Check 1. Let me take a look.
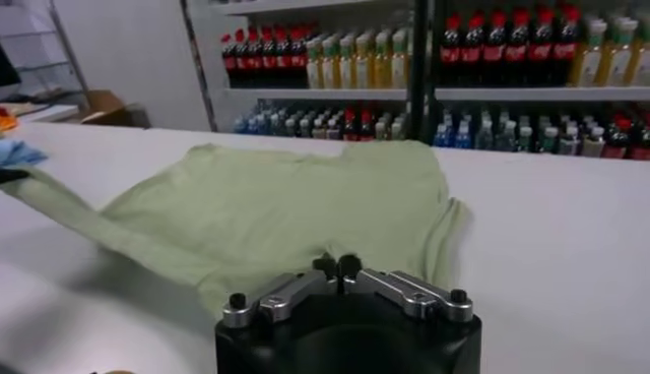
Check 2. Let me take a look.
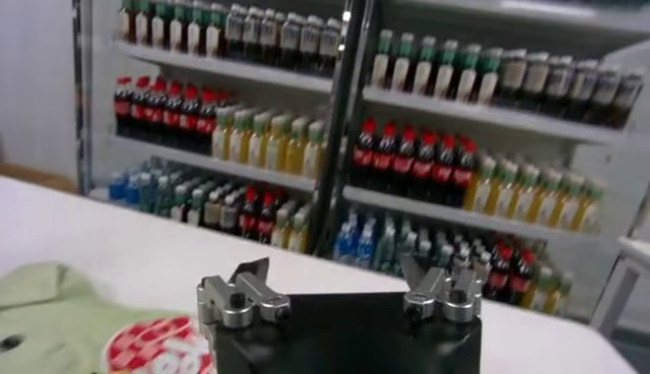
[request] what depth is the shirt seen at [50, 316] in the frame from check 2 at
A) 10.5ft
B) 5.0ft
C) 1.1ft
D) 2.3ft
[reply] C) 1.1ft
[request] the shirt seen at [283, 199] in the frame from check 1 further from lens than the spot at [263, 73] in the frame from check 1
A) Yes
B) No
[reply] B) No
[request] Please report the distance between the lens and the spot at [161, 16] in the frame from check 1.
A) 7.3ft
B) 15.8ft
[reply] A) 7.3ft
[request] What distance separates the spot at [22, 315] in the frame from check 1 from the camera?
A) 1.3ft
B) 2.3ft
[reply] A) 1.3ft
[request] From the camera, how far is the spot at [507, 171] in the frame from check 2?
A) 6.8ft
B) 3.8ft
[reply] B) 3.8ft
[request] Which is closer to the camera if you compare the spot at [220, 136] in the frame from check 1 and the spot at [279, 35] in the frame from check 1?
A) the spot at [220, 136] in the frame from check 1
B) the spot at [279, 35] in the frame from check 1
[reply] A) the spot at [220, 136] in the frame from check 1
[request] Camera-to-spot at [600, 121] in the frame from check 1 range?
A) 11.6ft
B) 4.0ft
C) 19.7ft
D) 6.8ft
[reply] B) 4.0ft
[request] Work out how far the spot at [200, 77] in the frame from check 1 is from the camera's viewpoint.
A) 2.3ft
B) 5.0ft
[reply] B) 5.0ft
